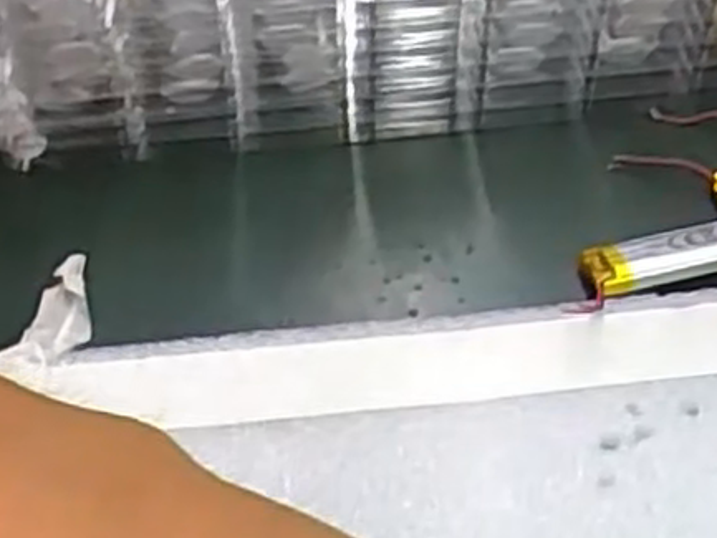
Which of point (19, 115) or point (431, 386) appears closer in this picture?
point (431, 386)

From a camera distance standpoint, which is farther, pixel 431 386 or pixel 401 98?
pixel 401 98

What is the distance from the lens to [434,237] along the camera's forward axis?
1.140ft

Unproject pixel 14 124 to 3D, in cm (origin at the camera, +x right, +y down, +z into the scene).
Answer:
(-9.1, -3.8, 31.4)

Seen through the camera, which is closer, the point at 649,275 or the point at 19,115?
the point at 649,275

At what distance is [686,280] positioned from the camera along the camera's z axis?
0.28 m

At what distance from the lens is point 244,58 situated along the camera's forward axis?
0.31m

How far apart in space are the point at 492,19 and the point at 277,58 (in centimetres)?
5.7

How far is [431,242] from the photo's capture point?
34.8cm

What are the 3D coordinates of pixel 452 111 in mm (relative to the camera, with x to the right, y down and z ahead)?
(26, -43, 323)

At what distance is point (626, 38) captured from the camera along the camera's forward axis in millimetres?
315

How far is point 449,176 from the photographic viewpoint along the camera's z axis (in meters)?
0.34

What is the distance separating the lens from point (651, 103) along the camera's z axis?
329 millimetres

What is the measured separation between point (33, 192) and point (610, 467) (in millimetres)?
172

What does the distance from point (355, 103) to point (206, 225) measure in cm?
5.8

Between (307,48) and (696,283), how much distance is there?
4.53 inches

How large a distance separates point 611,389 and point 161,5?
144mm

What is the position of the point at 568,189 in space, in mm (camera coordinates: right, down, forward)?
(61, -23, 343)

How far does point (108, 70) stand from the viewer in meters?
0.31

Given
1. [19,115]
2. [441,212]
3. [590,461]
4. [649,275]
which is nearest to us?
[590,461]

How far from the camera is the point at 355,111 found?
321 millimetres

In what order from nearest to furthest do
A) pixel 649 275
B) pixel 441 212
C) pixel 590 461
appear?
pixel 590 461, pixel 649 275, pixel 441 212

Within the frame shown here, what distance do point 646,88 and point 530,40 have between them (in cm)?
3.7
